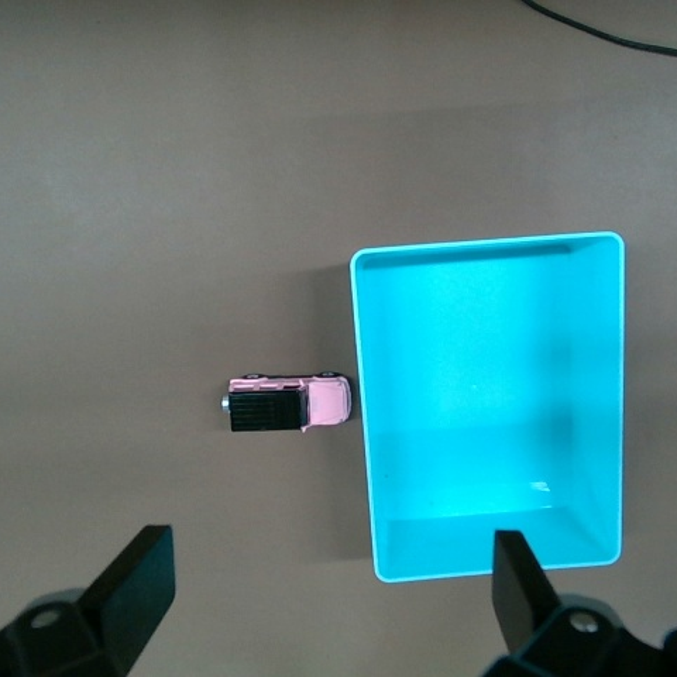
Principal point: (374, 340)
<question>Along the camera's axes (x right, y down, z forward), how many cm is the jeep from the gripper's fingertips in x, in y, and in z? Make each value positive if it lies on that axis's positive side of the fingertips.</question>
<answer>[-7.7, 0.6, 38.8]</answer>
